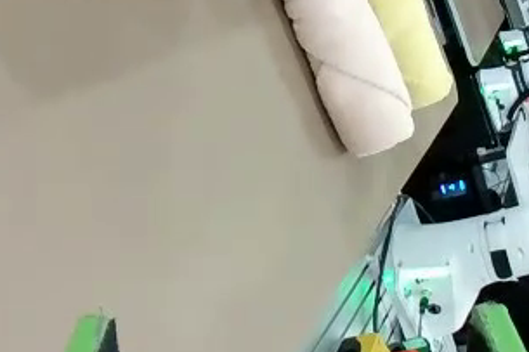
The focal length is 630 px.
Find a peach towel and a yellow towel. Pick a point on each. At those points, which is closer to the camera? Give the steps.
Peach towel: pixel (339, 39), depth: about 54.8 cm
Yellow towel: pixel (399, 4), depth: about 68.7 cm
Comparison: 54.8 < 68.7
Closer to the camera: peach towel
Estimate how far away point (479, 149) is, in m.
2.014
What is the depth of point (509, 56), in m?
2.326
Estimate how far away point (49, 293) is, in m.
0.276
